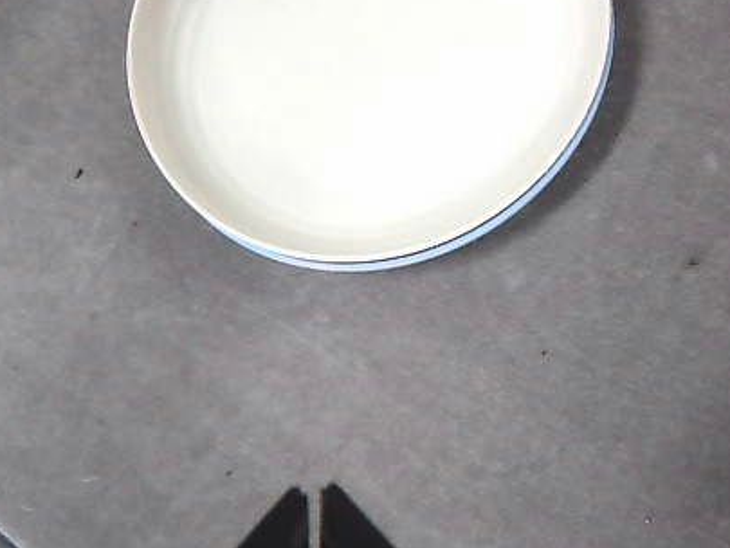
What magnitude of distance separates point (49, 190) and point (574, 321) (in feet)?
0.830

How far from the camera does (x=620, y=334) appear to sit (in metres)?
0.320

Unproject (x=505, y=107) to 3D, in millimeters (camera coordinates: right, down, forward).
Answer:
(58, -69, 349)

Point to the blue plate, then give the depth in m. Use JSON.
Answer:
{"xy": [588, 121], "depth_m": 0.322}

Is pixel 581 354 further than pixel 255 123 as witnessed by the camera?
No

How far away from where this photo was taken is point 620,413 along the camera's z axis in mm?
311

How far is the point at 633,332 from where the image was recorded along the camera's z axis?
1.047ft

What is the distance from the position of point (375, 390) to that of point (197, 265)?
0.102m

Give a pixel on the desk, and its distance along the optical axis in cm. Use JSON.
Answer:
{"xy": [657, 485], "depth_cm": 30.1}

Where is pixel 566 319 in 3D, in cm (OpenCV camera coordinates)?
(7.9, 1.8, 32.6)

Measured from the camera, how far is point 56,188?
15.44 inches

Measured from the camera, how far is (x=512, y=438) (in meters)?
0.315

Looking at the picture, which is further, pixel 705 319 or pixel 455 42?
pixel 455 42

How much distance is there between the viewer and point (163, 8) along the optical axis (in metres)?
0.381

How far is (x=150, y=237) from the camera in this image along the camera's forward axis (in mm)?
375

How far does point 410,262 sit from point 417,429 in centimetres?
6.7

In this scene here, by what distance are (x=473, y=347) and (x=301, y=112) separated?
0.131m

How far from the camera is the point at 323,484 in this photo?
12.75 inches

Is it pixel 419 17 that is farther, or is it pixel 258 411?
pixel 419 17
